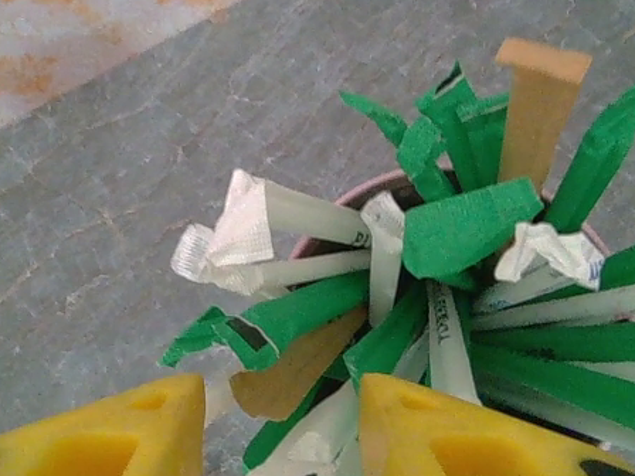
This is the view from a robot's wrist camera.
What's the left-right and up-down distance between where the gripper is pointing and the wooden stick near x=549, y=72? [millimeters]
Translate 46 mm to the right and 49 mm up.
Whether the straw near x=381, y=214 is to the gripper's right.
yes
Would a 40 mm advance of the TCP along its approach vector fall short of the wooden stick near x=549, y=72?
no
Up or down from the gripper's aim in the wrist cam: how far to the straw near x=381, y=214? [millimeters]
Jog 10 mm up.
